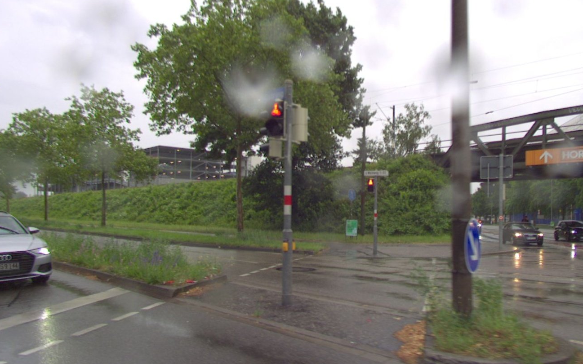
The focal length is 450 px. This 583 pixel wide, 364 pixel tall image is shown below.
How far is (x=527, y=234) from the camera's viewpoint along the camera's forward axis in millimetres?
25350

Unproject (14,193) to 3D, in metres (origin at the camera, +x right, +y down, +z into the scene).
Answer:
(-41.42, 1.76, 71.73)

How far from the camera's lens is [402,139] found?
72.0 m

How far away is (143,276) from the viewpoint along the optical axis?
8.88 m

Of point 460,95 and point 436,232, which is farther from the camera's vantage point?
point 436,232

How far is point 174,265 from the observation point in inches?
395

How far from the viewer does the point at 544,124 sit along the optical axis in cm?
3016

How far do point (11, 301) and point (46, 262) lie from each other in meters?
1.17

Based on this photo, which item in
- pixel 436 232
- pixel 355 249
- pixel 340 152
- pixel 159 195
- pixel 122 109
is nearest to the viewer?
pixel 355 249

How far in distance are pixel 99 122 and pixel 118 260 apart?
92.1 feet

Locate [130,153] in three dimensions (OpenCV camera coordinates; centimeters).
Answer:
(-1321, -224, 3868)

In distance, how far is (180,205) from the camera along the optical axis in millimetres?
55601

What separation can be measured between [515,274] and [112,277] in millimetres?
10480

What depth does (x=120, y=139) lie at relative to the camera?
39.1 metres

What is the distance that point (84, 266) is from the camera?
1117 cm

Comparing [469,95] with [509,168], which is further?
[509,168]

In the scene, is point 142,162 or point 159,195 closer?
point 142,162

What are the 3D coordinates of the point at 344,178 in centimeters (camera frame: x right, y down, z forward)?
(497, -35, 4128)

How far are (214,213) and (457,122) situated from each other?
145ft

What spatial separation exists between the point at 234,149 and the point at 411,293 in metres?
16.1

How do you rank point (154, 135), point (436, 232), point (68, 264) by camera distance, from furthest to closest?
point (436, 232), point (154, 135), point (68, 264)

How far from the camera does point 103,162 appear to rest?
37.8 meters

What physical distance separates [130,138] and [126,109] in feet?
8.22
